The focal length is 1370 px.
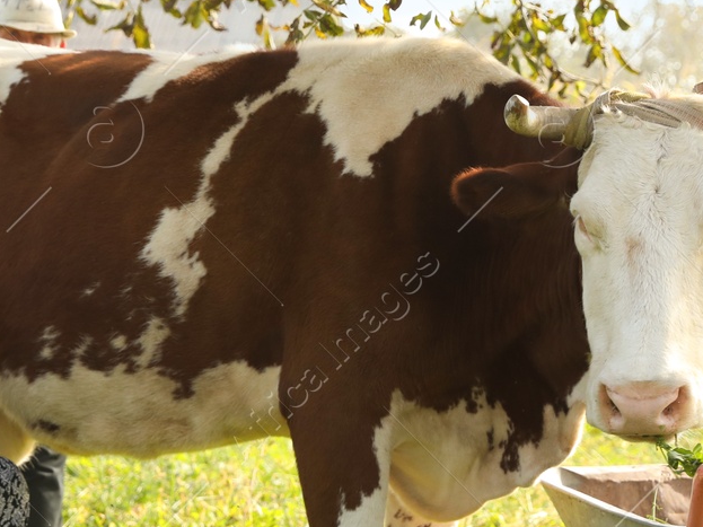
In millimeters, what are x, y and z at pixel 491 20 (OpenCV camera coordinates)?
(446, -771, 4452)

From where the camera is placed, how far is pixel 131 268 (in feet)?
13.0

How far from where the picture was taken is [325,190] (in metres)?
3.75

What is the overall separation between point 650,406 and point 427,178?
996 millimetres

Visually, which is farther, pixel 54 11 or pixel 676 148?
pixel 54 11

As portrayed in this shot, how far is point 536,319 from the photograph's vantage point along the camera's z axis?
3631mm

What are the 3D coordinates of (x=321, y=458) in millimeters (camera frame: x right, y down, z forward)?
(-79, 507, 3537)

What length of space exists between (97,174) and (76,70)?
19.4 inches

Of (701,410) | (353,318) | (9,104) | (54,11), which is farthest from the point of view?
(54,11)

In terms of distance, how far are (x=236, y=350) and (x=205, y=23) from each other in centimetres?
154

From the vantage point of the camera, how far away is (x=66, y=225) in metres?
4.13

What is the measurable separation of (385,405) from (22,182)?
4.83 ft

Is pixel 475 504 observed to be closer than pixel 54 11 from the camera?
Yes

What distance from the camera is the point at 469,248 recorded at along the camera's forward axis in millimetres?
3656

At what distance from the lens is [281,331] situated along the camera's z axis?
377cm

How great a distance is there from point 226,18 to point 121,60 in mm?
19001

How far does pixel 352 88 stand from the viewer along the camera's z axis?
3892 millimetres

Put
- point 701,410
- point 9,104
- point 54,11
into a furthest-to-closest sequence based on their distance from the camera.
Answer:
point 54,11, point 9,104, point 701,410

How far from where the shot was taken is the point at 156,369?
3.94m

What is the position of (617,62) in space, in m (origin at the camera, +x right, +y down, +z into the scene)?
(0.86, -0.65, 4.51)

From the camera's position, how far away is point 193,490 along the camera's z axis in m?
5.98

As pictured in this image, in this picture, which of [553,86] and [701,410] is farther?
[553,86]

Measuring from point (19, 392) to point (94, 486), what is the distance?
6.85ft
